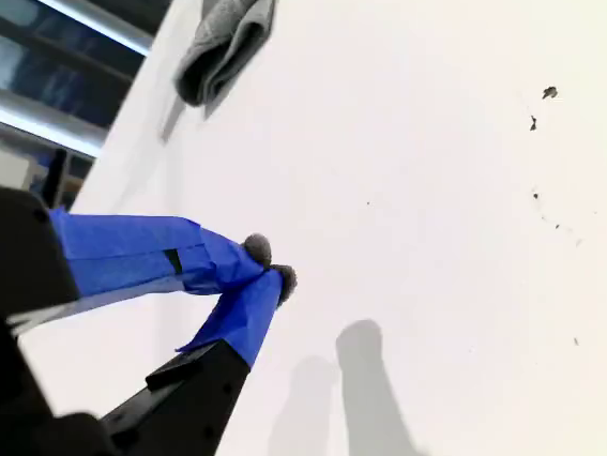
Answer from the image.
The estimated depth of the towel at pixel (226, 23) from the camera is 0.320 meters.
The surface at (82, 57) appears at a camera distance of 2.020 meters.
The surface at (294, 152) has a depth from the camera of 0.222 meters.
